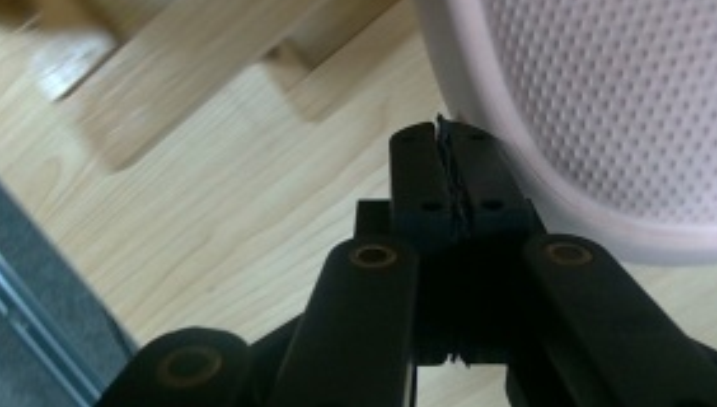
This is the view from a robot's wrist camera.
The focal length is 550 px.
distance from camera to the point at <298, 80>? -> Judging by eye, the point at <298, 80> is 312 mm from the camera.
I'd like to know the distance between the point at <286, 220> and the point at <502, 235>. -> The point at <286, 220> and the point at <502, 235> are 255 mm apart.
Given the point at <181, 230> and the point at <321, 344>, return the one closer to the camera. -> The nearer to the camera, of the point at <181, 230> and the point at <321, 344>, is the point at <321, 344>.
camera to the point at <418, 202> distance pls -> The distance between the lens and the point at <418, 202> is 92 mm.
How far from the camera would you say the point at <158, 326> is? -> The point at <158, 326> sits 366 mm from the camera.
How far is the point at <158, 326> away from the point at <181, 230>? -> The direct distance between the point at <158, 326> and the point at <181, 230> works out to 68 mm.
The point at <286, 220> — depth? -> The point at <286, 220> is at a depth of 335 mm.
